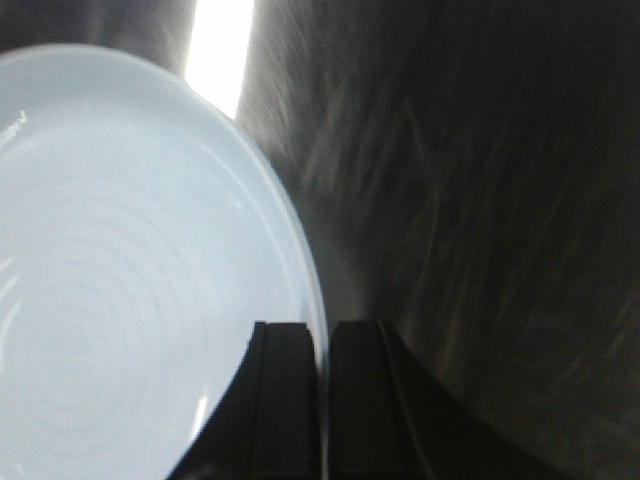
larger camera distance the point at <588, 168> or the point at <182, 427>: The point at <588, 168>.
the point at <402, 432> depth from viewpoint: 7.5 cm.
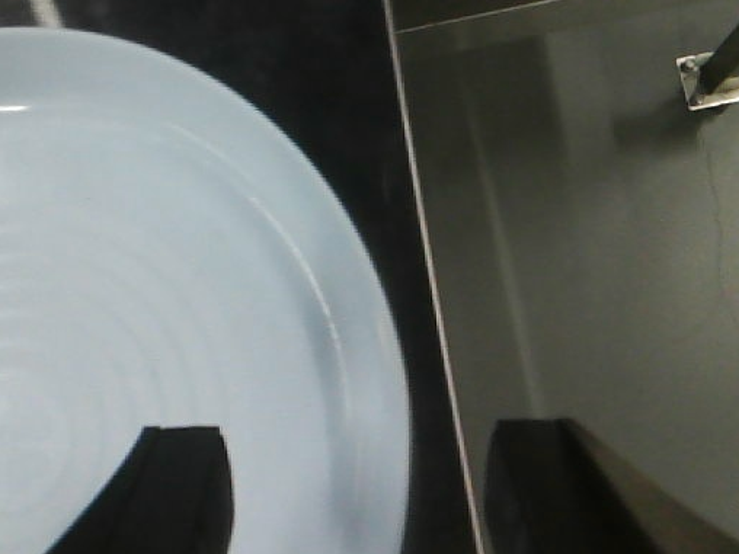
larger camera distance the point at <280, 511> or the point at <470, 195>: The point at <470, 195>.
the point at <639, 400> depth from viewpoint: 93.6 cm.
